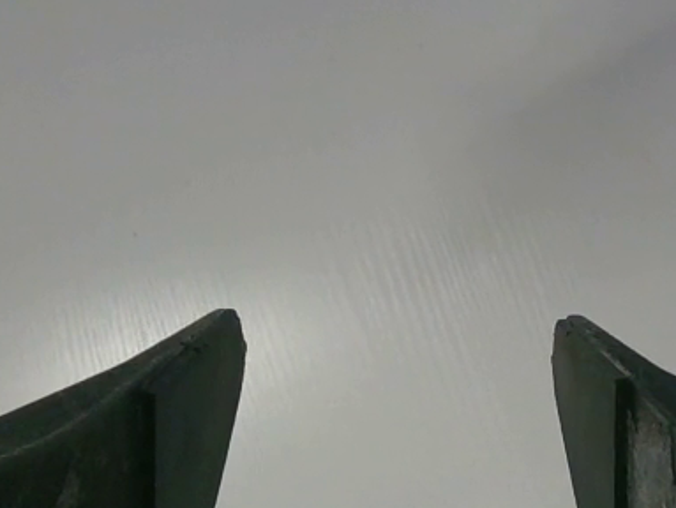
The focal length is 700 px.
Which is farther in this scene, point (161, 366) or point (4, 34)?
point (4, 34)

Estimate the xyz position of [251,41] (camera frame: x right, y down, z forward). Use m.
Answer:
(-0.046, -0.115, 0.380)

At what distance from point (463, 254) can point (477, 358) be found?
0.158 ft

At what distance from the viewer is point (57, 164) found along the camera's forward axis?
401 mm

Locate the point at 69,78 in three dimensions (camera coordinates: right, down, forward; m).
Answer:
(-0.151, -0.100, 0.412)

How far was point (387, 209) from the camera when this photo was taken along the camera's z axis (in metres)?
0.335

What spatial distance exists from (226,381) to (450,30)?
263 millimetres

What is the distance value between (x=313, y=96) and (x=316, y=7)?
0.051 metres

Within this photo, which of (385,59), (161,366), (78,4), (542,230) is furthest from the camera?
(78,4)

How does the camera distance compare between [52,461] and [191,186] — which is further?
[191,186]

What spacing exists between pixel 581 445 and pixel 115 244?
1.010ft

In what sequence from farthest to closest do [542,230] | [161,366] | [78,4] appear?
[78,4]
[542,230]
[161,366]

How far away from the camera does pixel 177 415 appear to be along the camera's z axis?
107 mm

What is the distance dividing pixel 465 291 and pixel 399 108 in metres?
0.099

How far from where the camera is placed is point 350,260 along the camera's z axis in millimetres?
335

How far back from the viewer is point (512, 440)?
0.293m

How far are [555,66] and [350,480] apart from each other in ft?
0.710

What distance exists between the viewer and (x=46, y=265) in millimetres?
388

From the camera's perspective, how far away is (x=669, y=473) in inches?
2.93

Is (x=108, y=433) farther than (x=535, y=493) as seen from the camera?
No

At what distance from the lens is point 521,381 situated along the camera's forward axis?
29.8 centimetres

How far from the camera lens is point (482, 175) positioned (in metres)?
0.324

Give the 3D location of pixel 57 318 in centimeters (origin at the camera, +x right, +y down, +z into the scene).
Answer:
(-14.4, 3.3, 37.8)
